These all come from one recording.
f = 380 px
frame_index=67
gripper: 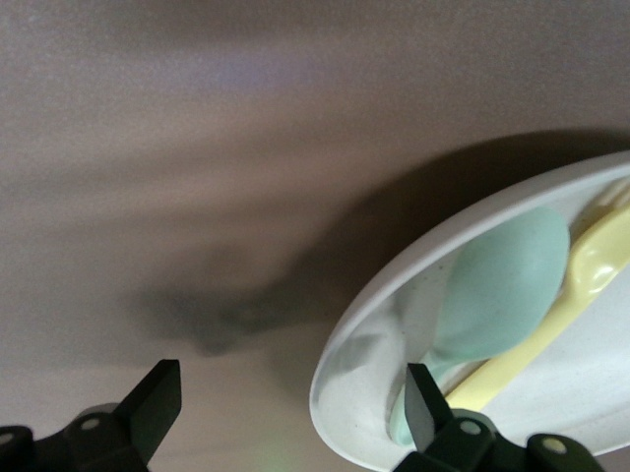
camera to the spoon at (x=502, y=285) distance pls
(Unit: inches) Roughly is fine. ~5 in
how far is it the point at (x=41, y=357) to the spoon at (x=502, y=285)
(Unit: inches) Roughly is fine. ~7 in
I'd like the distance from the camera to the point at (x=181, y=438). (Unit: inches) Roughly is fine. ~8 in
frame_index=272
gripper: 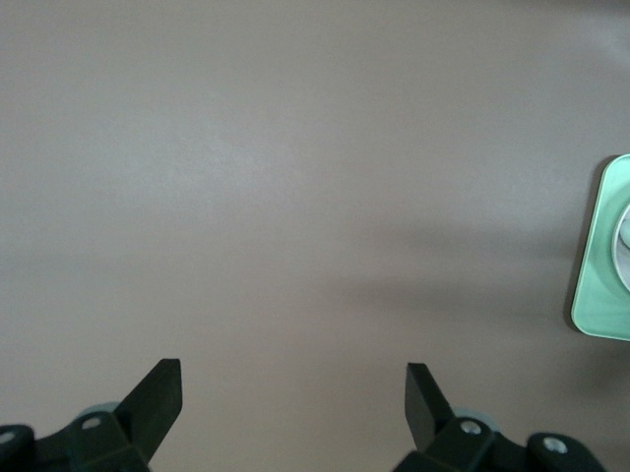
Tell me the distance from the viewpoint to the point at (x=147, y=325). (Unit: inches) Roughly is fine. ~23 in
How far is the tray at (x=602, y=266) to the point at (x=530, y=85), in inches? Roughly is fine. ~11 in
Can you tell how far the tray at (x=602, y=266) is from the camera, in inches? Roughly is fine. ~22 in
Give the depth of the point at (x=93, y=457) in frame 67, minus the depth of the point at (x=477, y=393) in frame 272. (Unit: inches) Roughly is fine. -20 in
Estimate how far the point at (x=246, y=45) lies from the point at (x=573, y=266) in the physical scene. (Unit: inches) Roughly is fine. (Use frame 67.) ~5 in
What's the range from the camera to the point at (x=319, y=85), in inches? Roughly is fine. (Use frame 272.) ~21 in
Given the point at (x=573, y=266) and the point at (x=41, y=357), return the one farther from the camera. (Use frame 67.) the point at (x=41, y=357)
